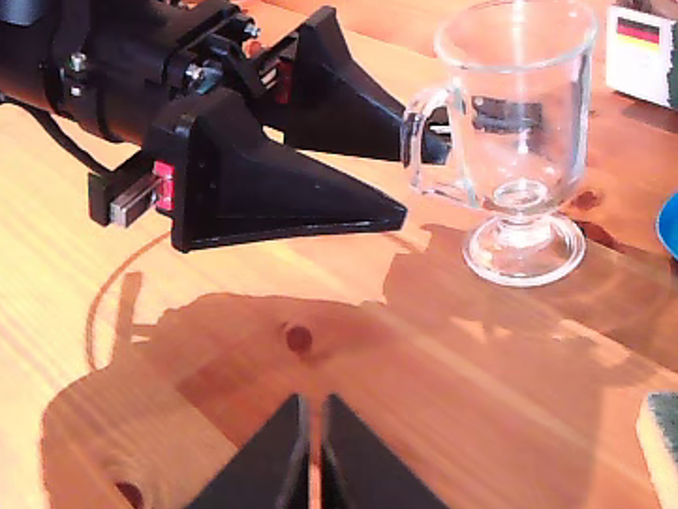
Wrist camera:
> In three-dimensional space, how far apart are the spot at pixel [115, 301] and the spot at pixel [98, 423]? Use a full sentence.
The real-world distance between the spot at pixel [115, 301] and the spot at pixel [98, 423] is approximately 8.5 centimetres.
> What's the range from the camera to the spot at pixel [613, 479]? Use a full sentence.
The camera is separated from the spot at pixel [613, 479] by 31.6 centimetres.
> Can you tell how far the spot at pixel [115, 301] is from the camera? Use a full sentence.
In this image, the depth of the spot at pixel [115, 301] is roughly 45.0 centimetres.
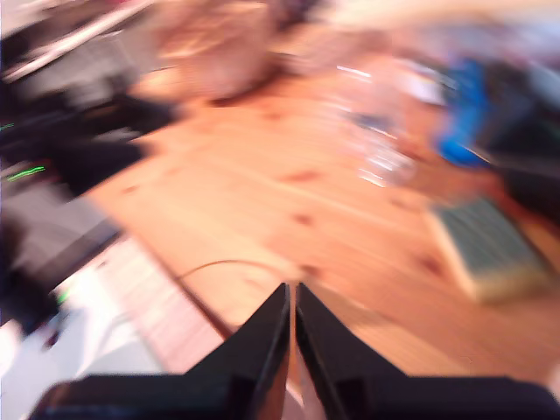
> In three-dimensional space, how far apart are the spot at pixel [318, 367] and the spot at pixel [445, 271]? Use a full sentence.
The real-world distance between the spot at pixel [318, 367] and the spot at pixel [445, 271] is approximately 29.1 centimetres.
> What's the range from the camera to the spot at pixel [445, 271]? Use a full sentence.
The camera is separated from the spot at pixel [445, 271] by 34.4 centimetres.
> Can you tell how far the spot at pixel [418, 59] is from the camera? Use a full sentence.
In this image, the depth of the spot at pixel [418, 59] is roughly 52.5 centimetres.
